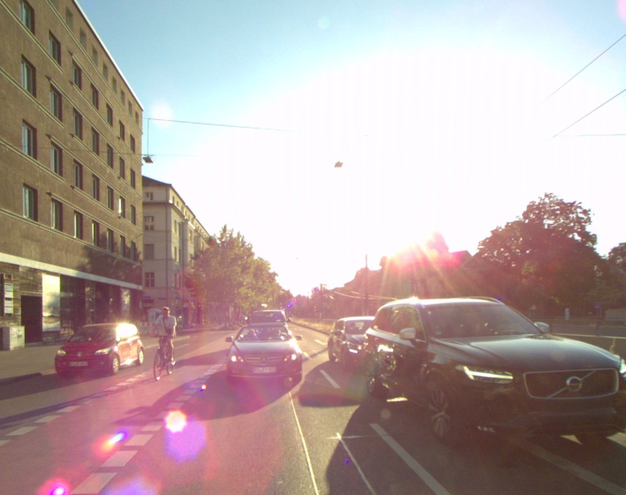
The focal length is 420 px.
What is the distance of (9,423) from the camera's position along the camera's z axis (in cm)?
626

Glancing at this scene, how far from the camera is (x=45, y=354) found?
54.2 feet

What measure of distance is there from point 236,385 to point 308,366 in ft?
14.1

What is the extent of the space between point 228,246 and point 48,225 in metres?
28.3

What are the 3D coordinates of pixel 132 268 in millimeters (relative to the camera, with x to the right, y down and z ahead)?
(-15456, 1825, 34747)

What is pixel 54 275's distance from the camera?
71.4ft

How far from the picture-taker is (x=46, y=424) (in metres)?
6.13

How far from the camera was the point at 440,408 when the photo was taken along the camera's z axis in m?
4.84

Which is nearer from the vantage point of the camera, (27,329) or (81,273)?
(27,329)

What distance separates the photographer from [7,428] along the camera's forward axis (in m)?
5.93

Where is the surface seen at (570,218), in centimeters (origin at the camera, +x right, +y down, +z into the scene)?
(3600, -338, 6545)

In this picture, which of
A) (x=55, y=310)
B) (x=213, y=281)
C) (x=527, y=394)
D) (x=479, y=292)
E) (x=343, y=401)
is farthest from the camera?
(x=479, y=292)

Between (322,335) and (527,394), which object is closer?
(527,394)

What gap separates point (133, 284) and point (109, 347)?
25.5 m

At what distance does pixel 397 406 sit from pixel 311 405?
5.04 feet

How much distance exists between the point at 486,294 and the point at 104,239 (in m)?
63.4

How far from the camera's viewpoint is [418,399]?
5.14 metres

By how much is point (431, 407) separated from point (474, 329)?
6.52 feet

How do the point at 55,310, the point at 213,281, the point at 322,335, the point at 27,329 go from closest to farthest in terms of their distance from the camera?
the point at 27,329 → the point at 55,310 → the point at 322,335 → the point at 213,281

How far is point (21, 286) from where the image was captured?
18.7 meters

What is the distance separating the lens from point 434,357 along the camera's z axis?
527 cm

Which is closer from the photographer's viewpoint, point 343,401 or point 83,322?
point 343,401

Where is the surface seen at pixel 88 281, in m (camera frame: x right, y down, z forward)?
(-14.59, 2.16, 25.90)
